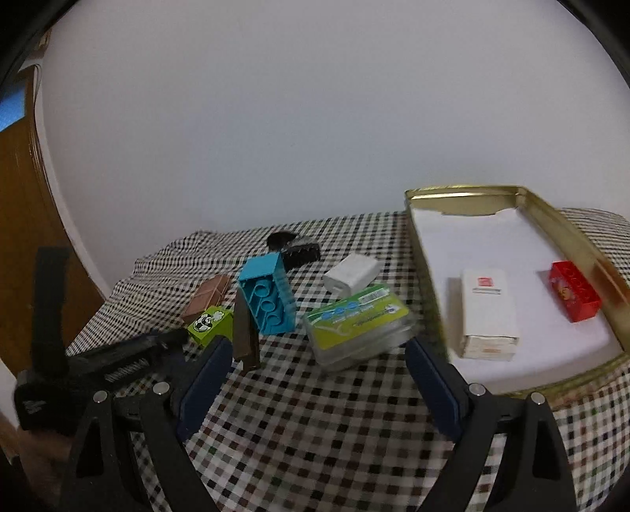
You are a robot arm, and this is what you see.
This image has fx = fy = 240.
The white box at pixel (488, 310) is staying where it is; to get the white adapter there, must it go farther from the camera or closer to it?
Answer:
Closer.
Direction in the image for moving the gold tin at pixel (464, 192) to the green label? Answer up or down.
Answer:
Down.
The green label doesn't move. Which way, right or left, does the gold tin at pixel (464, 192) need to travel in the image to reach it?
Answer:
Left.
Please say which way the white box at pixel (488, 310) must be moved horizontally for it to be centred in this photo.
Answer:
Left.
